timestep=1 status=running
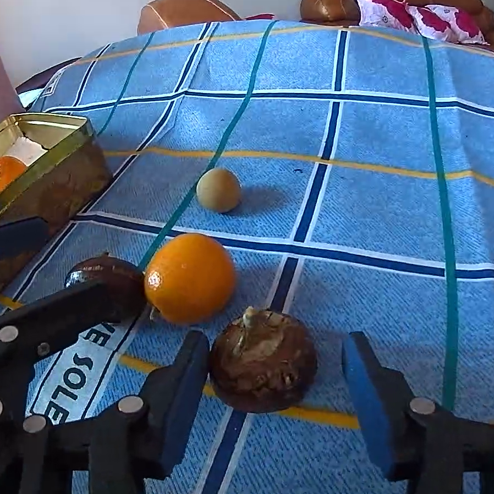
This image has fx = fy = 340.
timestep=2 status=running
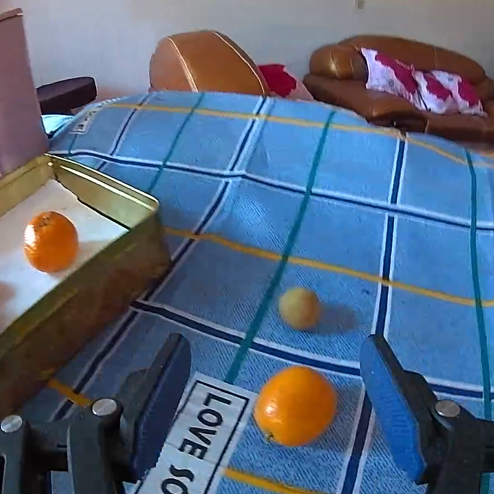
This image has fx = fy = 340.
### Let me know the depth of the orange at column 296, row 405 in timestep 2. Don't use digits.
One hundred thirty-nine millimetres

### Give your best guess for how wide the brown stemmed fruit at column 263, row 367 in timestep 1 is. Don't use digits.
Thirty-six millimetres

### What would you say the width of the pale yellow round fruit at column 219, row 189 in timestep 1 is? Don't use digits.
Twenty-eight millimetres

